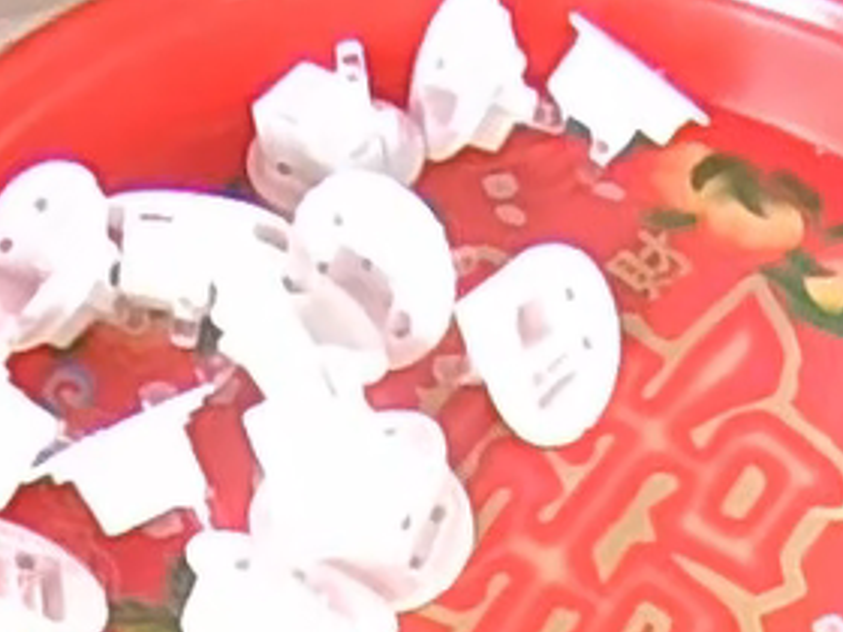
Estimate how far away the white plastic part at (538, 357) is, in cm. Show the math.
Opposite edges: (543, 243), (543, 449)
Actual size ≈ 3.5 cm
Size in pixels = 449 - 243 = 206 px
Focal length ≈ 1810 px
Distance = focal length * actual size / size in pixels = 1810 * 3.5 / 206 = 30.8 cm
